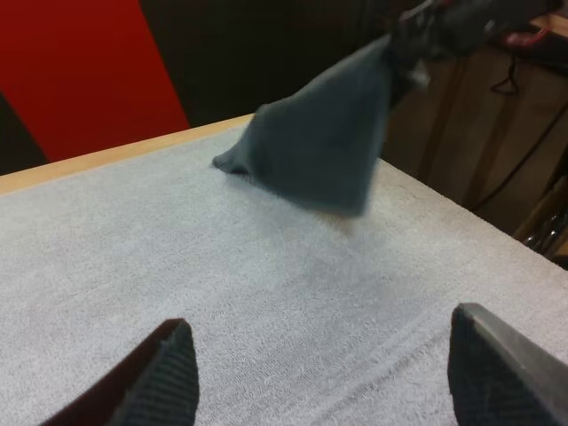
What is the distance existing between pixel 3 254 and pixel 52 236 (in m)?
0.046

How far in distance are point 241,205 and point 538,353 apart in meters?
0.551

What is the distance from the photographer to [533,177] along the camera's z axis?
4.193 feet

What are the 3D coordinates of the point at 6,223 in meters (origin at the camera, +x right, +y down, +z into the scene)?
(-0.282, 0.000, 0.530)

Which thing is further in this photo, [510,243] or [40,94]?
[40,94]

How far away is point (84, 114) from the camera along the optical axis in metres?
1.033

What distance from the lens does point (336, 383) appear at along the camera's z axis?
0.442 metres

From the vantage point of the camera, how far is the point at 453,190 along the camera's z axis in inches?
60.50

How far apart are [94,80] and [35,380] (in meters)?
0.733

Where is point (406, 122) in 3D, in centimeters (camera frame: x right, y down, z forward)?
(32.0, -29.4, 158.2)

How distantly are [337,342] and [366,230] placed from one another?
181 mm

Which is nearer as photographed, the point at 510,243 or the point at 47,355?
the point at 47,355

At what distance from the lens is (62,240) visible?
525mm

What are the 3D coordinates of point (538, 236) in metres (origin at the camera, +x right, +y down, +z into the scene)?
(0.475, 0.027, 1.071)

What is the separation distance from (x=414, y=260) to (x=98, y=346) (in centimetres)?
33.4

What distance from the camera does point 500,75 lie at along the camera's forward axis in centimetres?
126.4

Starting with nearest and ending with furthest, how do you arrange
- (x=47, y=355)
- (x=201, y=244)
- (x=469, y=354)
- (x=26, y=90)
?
(x=469, y=354) → (x=47, y=355) → (x=201, y=244) → (x=26, y=90)

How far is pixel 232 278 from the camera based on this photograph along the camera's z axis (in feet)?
1.712

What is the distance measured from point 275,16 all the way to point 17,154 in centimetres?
59.5

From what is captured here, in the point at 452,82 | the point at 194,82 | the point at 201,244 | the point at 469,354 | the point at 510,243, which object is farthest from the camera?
the point at 452,82

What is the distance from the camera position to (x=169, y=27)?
3.388 ft

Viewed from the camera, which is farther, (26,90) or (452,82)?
(452,82)

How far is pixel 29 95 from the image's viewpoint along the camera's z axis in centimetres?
94.1
